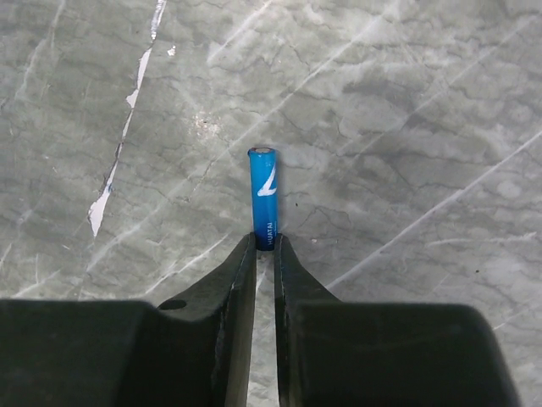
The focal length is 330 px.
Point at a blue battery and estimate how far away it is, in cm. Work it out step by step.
Pixel: (262, 157)
Edge pixels: (251, 199), (277, 198)
Size in the image = √((277 - 251)² + (199 - 198)²) = 26 px
Actual size ≈ 1.0 cm
Depth = focal length · actual size / size in the image = 330 · 1.0 / 26 = 12.7 cm
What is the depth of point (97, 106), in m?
0.132
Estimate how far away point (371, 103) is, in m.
0.127
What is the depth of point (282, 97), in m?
0.127
